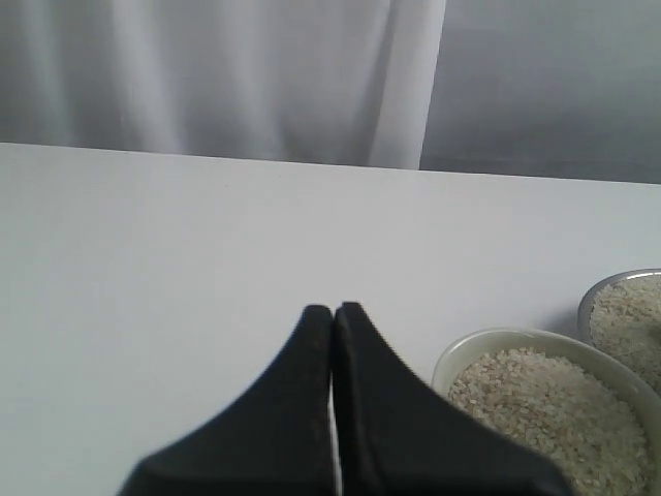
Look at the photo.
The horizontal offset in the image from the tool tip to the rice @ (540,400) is 4.9in to the right.
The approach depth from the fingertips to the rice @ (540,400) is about 5.9in.
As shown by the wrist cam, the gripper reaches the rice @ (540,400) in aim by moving down.
